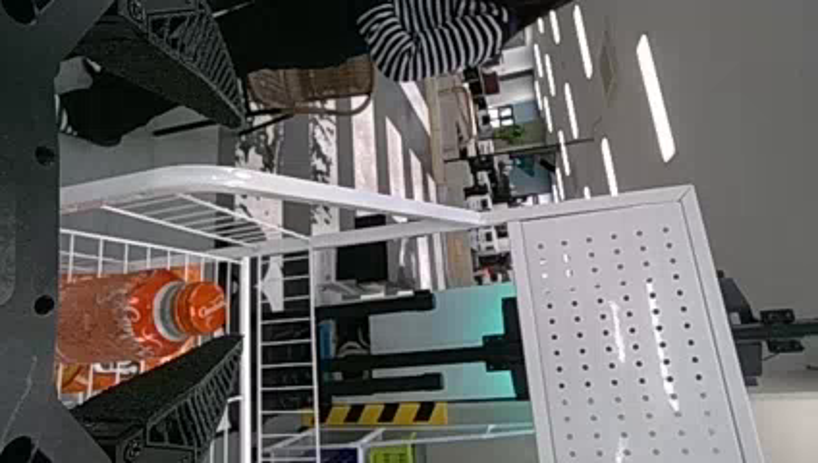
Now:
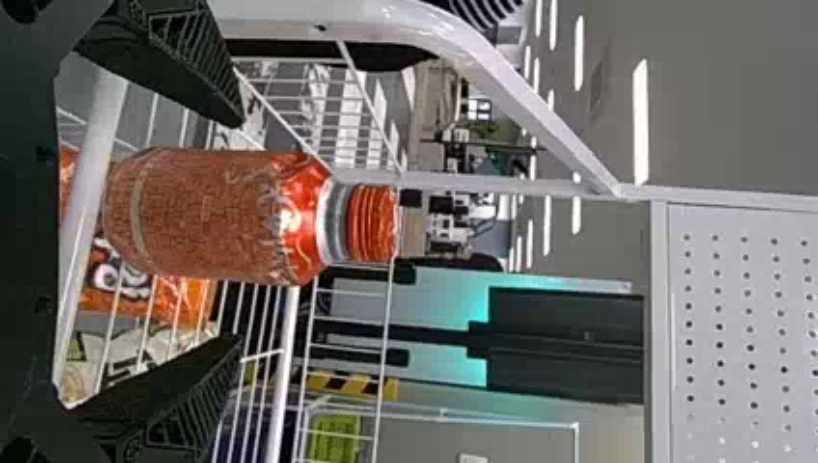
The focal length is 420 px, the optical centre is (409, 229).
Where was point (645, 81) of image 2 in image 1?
[650, 57]
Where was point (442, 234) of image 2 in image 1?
[487, 247]
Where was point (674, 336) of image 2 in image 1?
[541, 334]
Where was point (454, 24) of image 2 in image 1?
[219, 172]
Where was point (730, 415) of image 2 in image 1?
[596, 394]
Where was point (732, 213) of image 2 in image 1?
[575, 219]
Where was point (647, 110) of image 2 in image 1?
[659, 85]
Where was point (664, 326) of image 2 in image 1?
[532, 327]
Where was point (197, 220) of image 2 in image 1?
[87, 328]
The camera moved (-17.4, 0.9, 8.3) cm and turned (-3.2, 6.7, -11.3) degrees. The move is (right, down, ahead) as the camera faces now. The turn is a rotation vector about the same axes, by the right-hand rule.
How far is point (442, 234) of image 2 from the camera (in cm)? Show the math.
Same point in image 1: (487, 247)
Lens distortion: small
Corrected for the turn = (487, 247) rotated by (3.2, -6.7, 11.3) degrees = (435, 233)
Parallax in x = 435 - 442 = -7 px, too small to triangulate
Estimated depth ≈ 878.8 cm
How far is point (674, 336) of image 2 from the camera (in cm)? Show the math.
Same point in image 1: (541, 334)
Lens distortion: small
Corrected for the turn = (541, 334) rotated by (3.2, -6.7, 11.3) degrees = (468, 325)
Parallax in x = 468 - 674 = -206 px
Pixels from centre = 468 - 409 = 59 px
Depth = (focal length · move right - pixels from centre · move ahead) / parallax = (420 · (-17.4) - 59 · 8.3) / (-206) = (-7308 - 489.7) / (-206) = -7797.7 / (-206) = 37.9 cm
